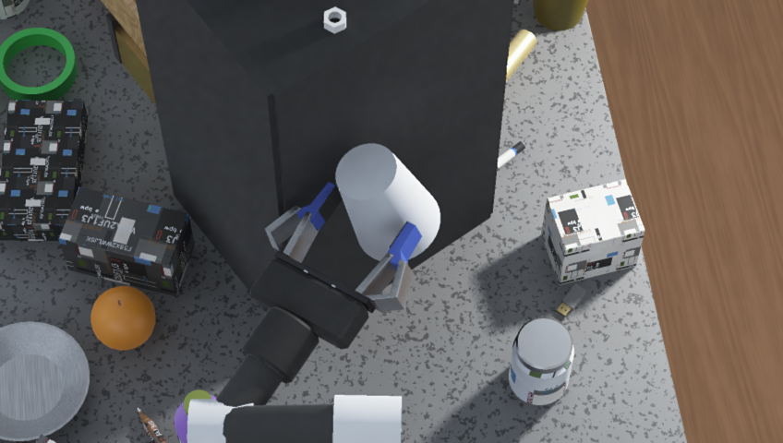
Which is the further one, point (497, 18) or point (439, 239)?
point (439, 239)

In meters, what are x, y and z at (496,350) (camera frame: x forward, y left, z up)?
(2.174, -0.117, -0.144)

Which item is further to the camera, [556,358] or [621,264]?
[621,264]

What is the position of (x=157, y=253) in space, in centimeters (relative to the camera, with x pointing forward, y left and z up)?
(214.3, 25.8, -3.5)

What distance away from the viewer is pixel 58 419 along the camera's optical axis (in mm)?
2116

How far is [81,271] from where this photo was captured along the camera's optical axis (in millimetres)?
2213

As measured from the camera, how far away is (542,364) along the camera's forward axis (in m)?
2.059

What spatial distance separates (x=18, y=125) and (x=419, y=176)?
52.0 cm

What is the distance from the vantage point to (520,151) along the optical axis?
2290mm

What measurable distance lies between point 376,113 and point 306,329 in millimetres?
223

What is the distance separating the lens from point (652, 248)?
328.9cm

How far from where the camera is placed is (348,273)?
2115 millimetres

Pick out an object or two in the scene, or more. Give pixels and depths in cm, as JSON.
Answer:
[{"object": "jar", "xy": [541, 361], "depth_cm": 206.0}, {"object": "box", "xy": [41, 167], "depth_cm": 224.0}]

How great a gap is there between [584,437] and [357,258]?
0.315 metres

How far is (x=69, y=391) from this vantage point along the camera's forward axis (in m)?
2.138

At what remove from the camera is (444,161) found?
205.2cm

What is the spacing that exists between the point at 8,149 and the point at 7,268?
0.461 feet
